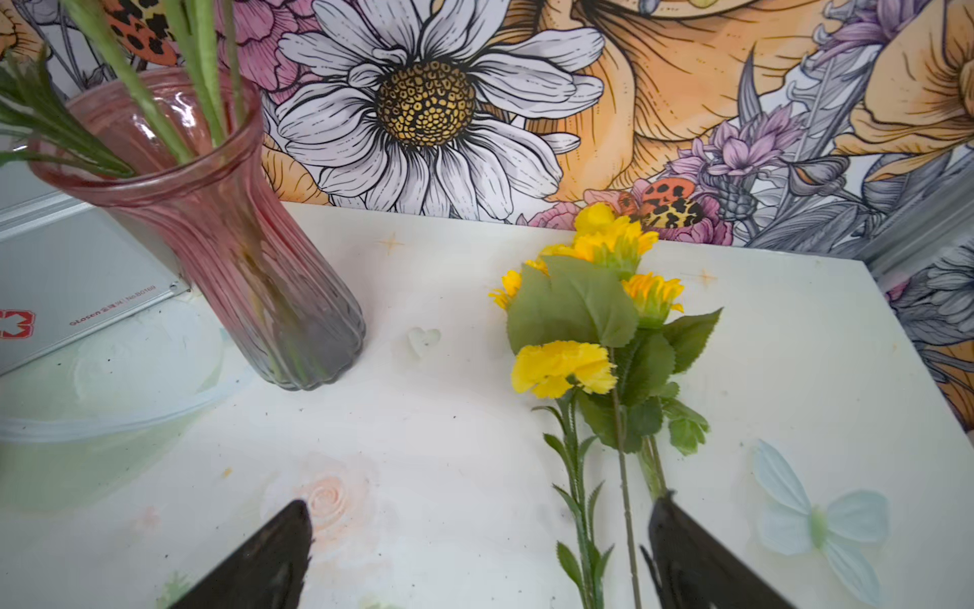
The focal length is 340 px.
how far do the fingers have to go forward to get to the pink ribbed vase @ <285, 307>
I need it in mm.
155 mm or so.
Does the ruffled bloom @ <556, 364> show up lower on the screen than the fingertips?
No.
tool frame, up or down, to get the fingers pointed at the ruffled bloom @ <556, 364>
Move down.
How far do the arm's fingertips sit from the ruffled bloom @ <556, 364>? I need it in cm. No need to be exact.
That's about 16 cm.
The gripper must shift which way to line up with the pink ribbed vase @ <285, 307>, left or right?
Should be left.
